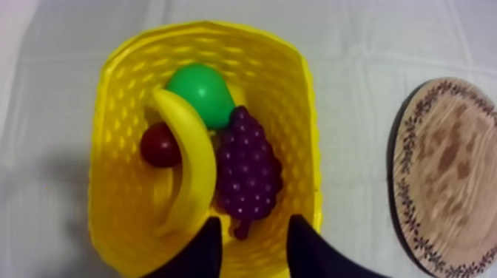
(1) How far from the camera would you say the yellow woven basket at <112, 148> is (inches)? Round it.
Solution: ~9 in
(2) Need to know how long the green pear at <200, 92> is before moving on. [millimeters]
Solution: ~68 mm
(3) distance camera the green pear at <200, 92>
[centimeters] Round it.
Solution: ~27 cm
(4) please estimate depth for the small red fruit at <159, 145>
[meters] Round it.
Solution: ~0.27 m
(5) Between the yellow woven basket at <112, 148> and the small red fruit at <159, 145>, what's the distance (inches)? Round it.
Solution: ~2 in
